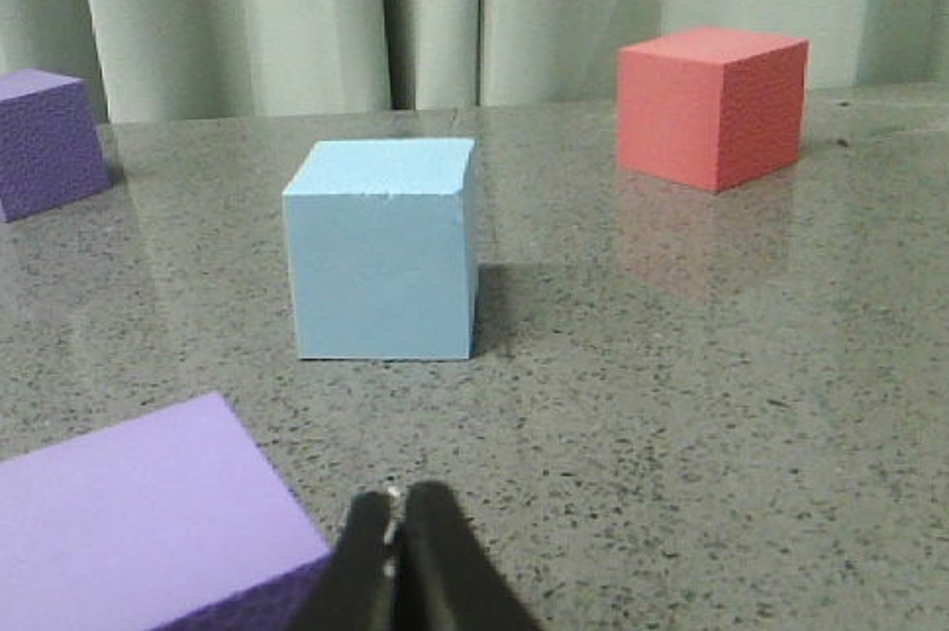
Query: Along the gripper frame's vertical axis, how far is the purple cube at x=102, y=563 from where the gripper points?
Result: Down: 2.5 cm.
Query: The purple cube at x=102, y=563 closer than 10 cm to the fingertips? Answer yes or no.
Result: Yes.
